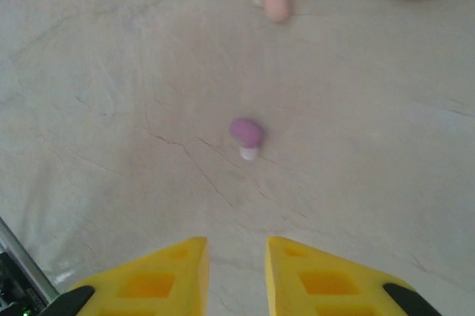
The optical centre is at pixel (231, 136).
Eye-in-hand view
1. Find the displacement vector from the gripper fingertips to the pale pink earbud, in mm, with components along the camera axes, x forward, y right, z up.
(83, 25, 112)
